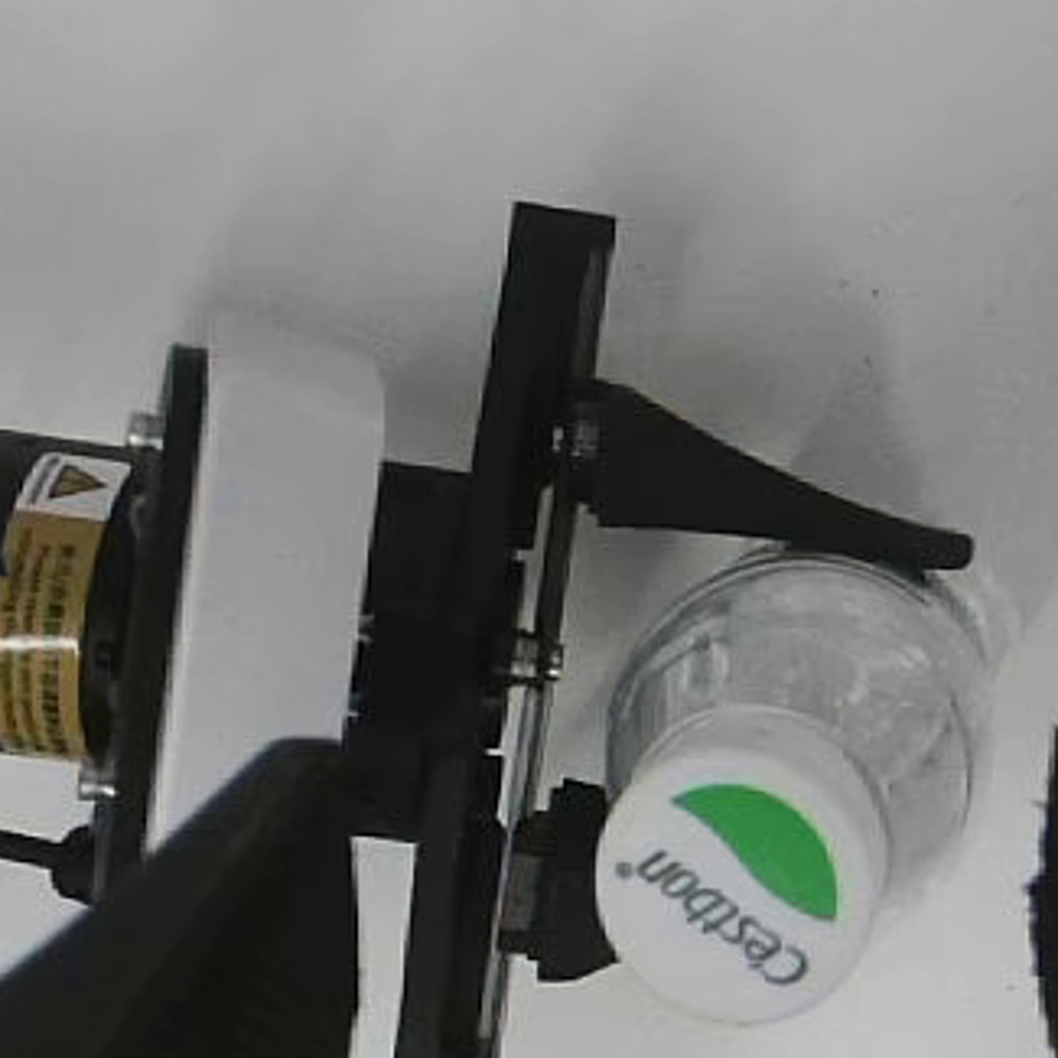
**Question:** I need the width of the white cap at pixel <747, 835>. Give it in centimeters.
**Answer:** About 3.1 centimeters.

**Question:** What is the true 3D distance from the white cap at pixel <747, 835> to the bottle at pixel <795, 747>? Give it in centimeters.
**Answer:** About 1.2 centimeters.

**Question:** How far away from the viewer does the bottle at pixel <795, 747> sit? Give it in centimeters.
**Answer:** About 18.0 centimeters.

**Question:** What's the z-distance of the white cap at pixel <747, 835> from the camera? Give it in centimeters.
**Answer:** About 17.5 centimeters.

